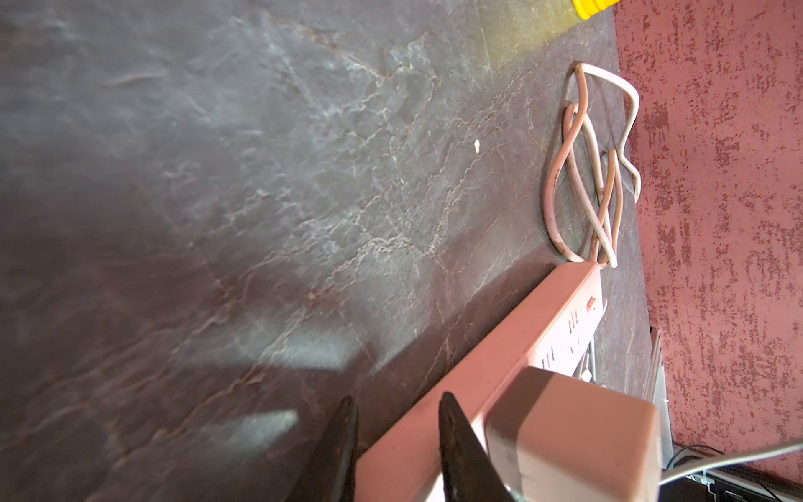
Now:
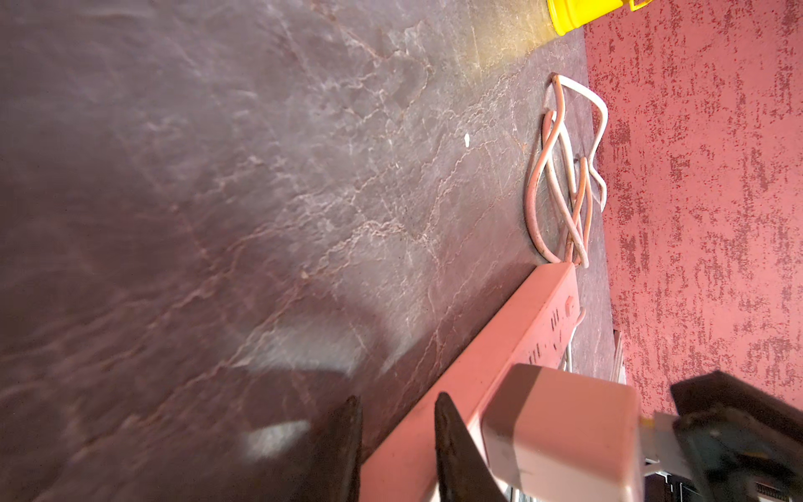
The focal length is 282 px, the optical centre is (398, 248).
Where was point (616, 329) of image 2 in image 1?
[654, 326]
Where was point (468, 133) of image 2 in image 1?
[478, 139]
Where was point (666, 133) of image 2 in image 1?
[710, 114]
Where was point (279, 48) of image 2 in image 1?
[281, 84]
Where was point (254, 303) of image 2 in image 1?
[265, 324]
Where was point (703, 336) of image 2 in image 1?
[755, 334]
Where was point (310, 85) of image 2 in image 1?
[312, 114]
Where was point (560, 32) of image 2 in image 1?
[583, 16]
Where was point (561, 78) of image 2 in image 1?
[585, 66]
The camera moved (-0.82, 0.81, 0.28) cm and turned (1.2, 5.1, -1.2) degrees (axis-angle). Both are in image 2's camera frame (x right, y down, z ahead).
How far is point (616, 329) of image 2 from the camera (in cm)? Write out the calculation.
In image 1: (654, 326)
Lens distortion: small
With the camera's turn undone = (654, 326) rotated by (-1.2, -5.1, 1.2) degrees = (611, 331)
Parallax in x = 611 - 616 = -5 px, too small to triangulate
Depth ~ 62.8 cm
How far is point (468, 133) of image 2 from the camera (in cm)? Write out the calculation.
In image 1: (478, 139)
Lens distortion: small
With the camera's turn undone = (478, 139) rotated by (-1.2, -5.1, 1.2) degrees = (453, 149)
Parallax in y = 149 - 133 = 16 px
Pixels from centre = 149 - 248 = -99 px
Depth = (focal length * move down - pixels from centre * move ahead) / parallax = (282 * 0.81 - (-99) * 0.28) / 16 = (228.42 - (-27.72)) / 16 = 256.14 / 16 = 16.0 cm
